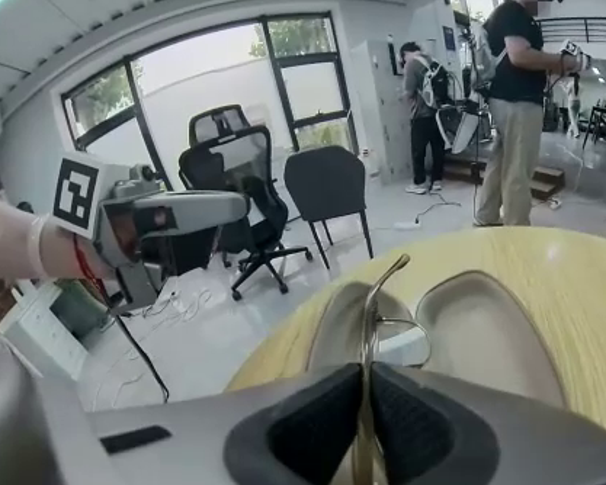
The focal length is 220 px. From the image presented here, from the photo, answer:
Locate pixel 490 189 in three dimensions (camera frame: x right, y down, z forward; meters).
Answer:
(1.309, -0.418, 1.179)

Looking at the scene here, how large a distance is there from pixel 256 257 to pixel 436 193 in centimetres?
192.2

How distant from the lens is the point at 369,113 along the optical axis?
8.115 feet

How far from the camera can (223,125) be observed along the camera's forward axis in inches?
42.40

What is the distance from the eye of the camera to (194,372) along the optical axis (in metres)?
1.231

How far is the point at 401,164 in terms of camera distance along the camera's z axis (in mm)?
2630

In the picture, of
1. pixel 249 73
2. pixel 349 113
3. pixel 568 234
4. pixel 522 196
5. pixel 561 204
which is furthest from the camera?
pixel 349 113

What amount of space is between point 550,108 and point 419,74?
5024 millimetres

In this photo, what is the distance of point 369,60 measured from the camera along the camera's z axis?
2038 mm

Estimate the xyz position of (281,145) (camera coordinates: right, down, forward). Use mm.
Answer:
(-324, -1271, 2873)

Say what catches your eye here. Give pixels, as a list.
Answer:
- case [499, 324]
- glasses [369, 324]

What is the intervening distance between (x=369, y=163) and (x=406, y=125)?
2.263 ft

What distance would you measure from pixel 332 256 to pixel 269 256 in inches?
18.53

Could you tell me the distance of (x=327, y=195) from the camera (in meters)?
1.185

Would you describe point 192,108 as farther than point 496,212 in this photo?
Yes

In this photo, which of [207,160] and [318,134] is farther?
[318,134]

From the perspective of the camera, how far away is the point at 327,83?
2.676 meters

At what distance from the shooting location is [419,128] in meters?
1.913
